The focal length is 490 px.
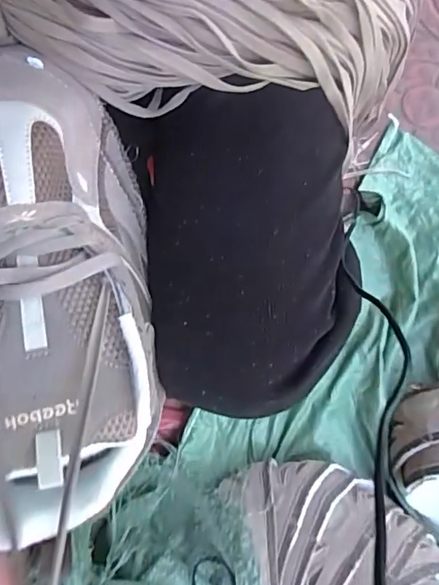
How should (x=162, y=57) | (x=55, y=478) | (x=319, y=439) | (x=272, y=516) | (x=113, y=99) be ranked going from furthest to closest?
(x=319, y=439) → (x=272, y=516) → (x=113, y=99) → (x=162, y=57) → (x=55, y=478)

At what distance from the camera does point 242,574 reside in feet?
1.93

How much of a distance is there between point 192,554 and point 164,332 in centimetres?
43.5

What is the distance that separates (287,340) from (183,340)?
0.06m

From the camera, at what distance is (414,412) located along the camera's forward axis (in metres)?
0.68

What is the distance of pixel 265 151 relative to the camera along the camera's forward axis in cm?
28.4

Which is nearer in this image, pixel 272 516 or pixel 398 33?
pixel 398 33

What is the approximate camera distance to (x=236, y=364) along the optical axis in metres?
0.27

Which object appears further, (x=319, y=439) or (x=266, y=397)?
(x=319, y=439)

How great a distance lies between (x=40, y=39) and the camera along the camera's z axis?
265mm

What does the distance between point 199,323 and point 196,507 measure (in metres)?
0.45

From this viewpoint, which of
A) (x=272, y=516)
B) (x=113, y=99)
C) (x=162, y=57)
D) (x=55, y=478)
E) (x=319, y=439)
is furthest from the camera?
(x=319, y=439)

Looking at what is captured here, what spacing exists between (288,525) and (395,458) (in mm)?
179

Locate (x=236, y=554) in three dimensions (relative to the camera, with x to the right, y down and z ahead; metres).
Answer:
(0.018, 0.280, 0.598)

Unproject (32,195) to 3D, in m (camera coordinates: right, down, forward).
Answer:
(-0.100, -0.053, 0.257)

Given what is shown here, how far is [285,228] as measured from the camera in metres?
0.28

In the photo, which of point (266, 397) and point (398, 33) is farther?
point (398, 33)

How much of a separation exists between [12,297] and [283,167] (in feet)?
0.54

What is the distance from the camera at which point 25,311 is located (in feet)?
0.81

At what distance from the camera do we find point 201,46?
0.874 ft

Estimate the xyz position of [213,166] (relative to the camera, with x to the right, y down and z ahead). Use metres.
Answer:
(-0.004, -0.076, 0.287)

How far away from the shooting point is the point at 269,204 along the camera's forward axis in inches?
10.93

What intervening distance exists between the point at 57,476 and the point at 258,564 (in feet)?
1.38
